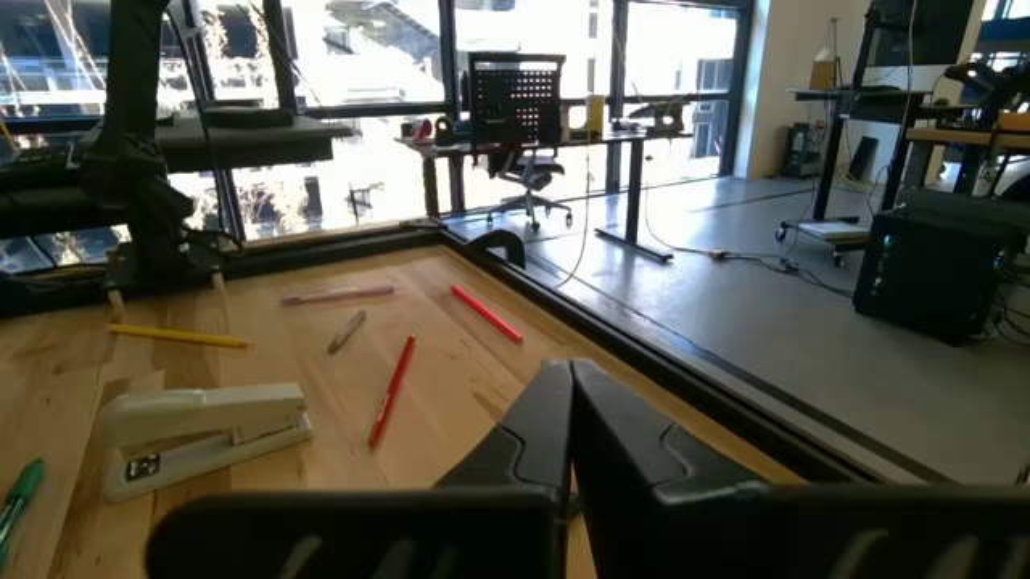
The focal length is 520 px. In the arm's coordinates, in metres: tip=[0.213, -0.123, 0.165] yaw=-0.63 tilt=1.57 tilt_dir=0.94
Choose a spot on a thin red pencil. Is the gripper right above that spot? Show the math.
Thin red pencil: at (409, 346)
Spot straight below the gripper: below the image
Error right in the image ~ -0.122 m
Error up in the image ~ 0.356 m
Image right, in the arm's axes = (cos(yaw), sin(yaw)) = (cos(-0.63), sin(-0.63)) = (0.808, -0.589)
Image up, in the arm's axes = (-sin(yaw), cos(yaw)) = (0.589, 0.808)
Move = error right * image right + error up * image up = -0.122 * (0.808, -0.589) + 0.356 * (0.589, 0.808) = (0.111, 0.360) m
New position = tip + move = (0.213, -0.123) + (0.111, 0.360) = (0.324, 0.237) m
Length of the move = sqrt(0.111**2 + 0.360**2) = 0.377 m
Lined up (within 0.02 m)? 0.377 >= 0.02, so no
